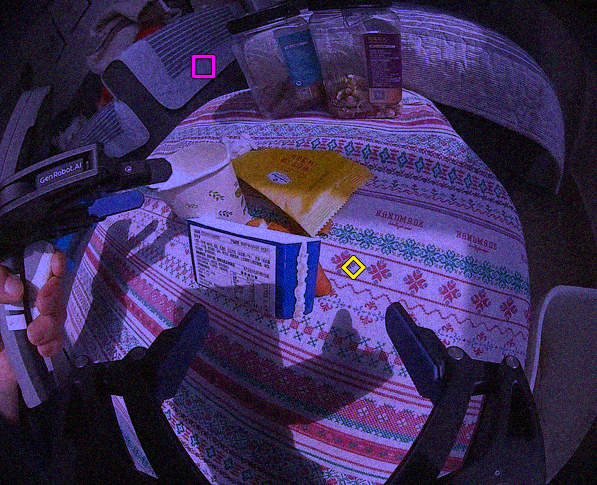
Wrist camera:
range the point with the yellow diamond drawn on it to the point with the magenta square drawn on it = 36.3 inches
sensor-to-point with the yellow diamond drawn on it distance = 6.6 inches
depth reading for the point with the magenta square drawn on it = 24.6 inches
